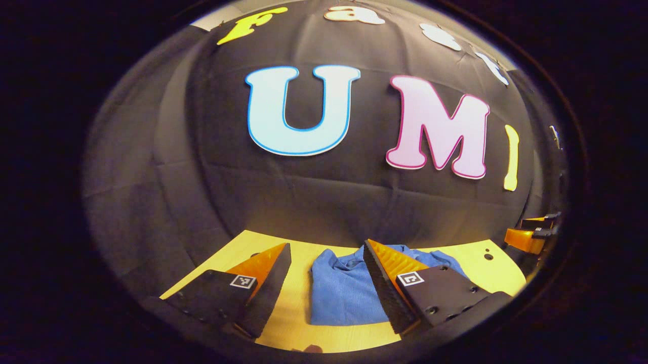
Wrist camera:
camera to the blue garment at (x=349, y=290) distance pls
~0.310 m
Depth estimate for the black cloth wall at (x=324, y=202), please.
~0.429 m
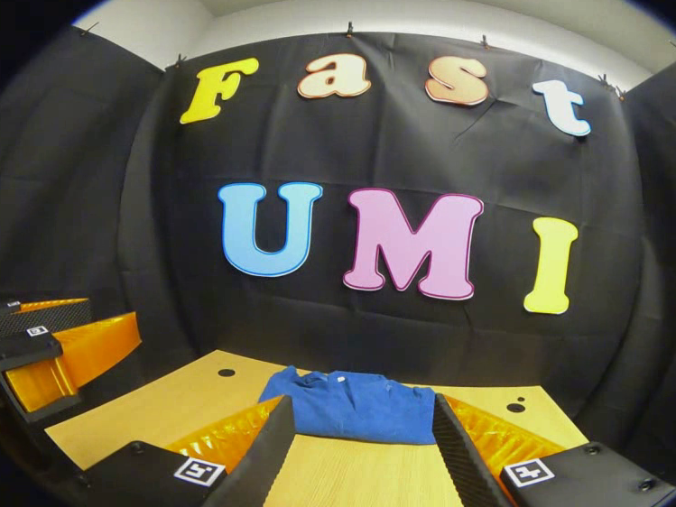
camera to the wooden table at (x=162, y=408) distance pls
~0.492 m
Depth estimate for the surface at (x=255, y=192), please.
~0.804 m
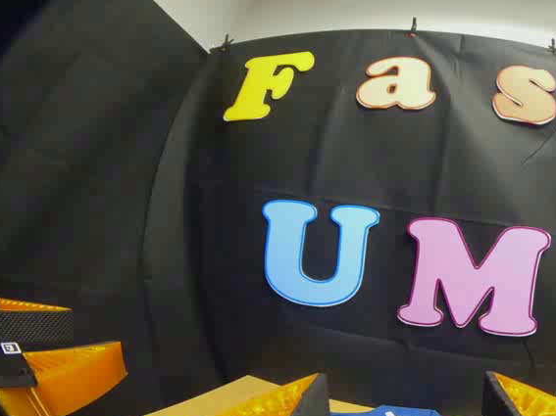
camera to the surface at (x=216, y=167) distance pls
~1.016 m
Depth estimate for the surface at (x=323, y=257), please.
~0.793 m
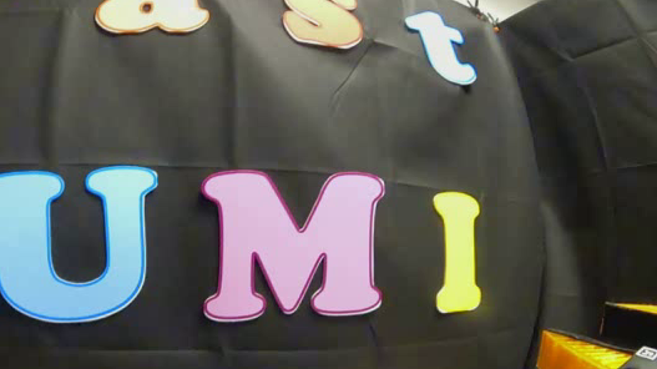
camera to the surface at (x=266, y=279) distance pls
~0.716 m
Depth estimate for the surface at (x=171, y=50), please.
~0.723 m
